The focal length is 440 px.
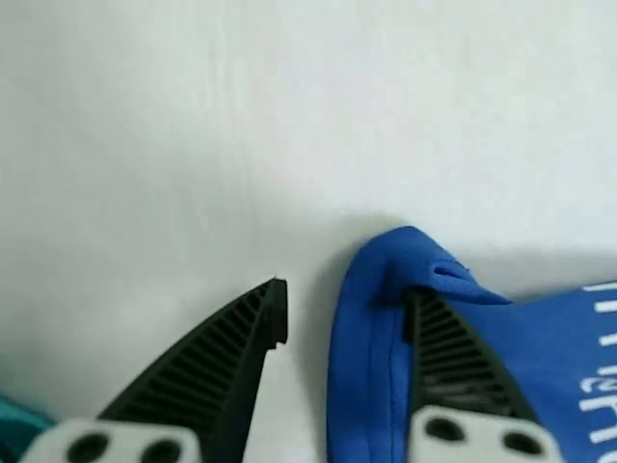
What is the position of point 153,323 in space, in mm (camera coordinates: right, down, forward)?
(-44, 30, 134)

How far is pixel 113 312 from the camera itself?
13.4cm

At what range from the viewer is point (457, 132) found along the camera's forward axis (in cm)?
12.3

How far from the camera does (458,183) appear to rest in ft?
0.420

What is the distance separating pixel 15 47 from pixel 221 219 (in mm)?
71

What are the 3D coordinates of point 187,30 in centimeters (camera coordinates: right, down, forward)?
(-2.9, -5.0, 11.3)

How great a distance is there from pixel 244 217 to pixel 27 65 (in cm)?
7.0

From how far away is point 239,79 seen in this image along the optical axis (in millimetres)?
116

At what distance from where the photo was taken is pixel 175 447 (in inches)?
2.85

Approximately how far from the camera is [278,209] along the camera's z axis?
125mm

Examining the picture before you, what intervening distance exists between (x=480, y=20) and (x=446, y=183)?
43 millimetres

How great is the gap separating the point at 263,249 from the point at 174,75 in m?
0.053

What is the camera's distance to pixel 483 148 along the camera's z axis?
0.125 m

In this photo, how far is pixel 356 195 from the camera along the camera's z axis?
0.127 metres

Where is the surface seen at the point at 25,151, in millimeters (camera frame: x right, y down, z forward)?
(-77, -21, 123)

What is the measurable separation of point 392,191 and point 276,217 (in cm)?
3.5

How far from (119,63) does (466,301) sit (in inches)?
4.82

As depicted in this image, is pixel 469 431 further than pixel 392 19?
No

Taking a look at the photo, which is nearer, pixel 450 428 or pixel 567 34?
pixel 450 428

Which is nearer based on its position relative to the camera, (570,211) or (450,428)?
(450,428)

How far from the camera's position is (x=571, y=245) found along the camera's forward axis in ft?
0.438
